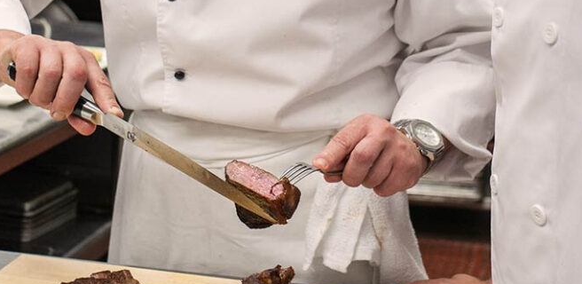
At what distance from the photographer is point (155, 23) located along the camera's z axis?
1.84m

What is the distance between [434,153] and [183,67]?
484 millimetres

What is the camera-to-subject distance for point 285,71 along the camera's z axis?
1.77m

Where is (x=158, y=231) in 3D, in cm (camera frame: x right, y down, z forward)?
(-26, 18, 200)

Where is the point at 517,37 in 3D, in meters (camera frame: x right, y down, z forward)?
(0.32, -0.15, 1.43)

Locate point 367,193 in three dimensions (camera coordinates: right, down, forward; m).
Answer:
(0.14, 0.09, 1.79)

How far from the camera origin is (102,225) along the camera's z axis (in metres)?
3.37

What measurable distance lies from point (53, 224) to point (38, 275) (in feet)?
5.60

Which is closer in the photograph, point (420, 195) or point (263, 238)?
point (263, 238)

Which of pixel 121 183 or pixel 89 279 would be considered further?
pixel 121 183

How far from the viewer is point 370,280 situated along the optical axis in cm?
189

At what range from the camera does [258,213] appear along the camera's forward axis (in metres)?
1.55

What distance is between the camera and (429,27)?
1820 millimetres

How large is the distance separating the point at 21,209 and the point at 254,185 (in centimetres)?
175

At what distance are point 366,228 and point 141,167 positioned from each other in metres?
0.49

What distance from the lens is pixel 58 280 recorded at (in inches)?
62.2

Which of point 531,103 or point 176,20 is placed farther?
point 176,20

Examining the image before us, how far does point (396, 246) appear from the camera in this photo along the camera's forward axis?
182 cm

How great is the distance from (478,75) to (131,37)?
2.12 feet

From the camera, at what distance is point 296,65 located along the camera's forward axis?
1.78 metres

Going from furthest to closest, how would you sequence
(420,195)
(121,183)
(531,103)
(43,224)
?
(420,195)
(43,224)
(121,183)
(531,103)

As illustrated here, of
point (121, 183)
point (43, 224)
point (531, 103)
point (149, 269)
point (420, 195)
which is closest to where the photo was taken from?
point (531, 103)

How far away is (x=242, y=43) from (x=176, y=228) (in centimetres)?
41
